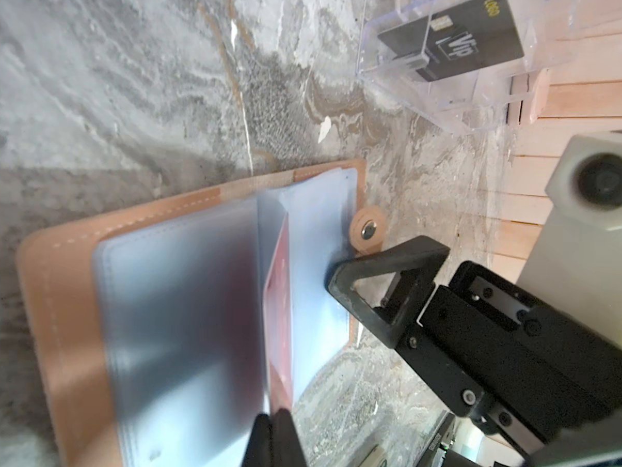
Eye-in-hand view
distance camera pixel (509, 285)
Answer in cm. 18.7 cm
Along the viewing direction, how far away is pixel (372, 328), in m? 0.191 m
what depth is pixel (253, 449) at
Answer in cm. 7.8 cm
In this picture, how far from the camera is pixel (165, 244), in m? 0.089 m
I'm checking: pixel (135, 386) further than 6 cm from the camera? yep
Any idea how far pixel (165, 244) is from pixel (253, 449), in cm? 5.1 cm
